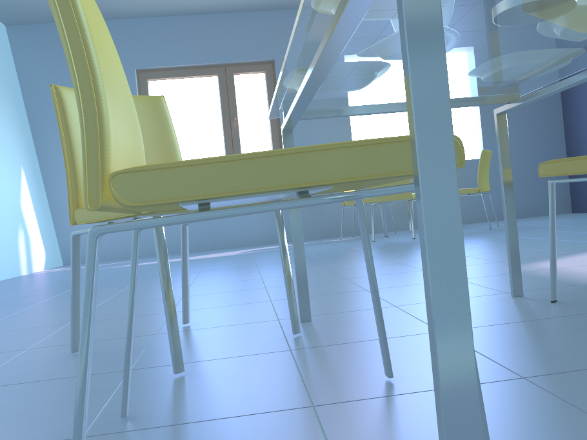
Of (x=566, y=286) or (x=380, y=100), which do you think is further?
(x=566, y=286)

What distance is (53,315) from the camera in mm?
2242

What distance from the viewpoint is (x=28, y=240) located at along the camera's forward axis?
5134mm

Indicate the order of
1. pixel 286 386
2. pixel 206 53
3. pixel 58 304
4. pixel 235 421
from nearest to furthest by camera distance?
pixel 235 421 < pixel 286 386 < pixel 58 304 < pixel 206 53

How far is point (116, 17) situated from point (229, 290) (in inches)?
175

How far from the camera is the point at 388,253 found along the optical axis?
3.58m

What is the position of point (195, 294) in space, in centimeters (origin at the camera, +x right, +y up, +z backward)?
(-42, -32, -247)

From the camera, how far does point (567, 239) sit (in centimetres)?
330

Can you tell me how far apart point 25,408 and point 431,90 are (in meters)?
0.96

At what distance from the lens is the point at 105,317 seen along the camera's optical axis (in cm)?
206

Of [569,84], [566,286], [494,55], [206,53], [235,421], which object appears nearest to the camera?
[235,421]

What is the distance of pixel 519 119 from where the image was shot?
641 centimetres

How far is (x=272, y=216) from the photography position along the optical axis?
614cm

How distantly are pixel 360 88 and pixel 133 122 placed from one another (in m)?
0.60

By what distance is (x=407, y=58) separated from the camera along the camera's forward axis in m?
0.45

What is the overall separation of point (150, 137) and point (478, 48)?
0.96m

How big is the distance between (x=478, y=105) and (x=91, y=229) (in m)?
1.26

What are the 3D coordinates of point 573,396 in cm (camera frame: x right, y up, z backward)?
(41, -26, -84)

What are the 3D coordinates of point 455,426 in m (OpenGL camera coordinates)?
(0.13, -0.16, -0.46)

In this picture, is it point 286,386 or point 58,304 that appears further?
point 58,304

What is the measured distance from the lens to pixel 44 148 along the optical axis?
5914 mm

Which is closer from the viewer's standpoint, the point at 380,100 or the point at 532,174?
the point at 380,100

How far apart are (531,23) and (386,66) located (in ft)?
0.94
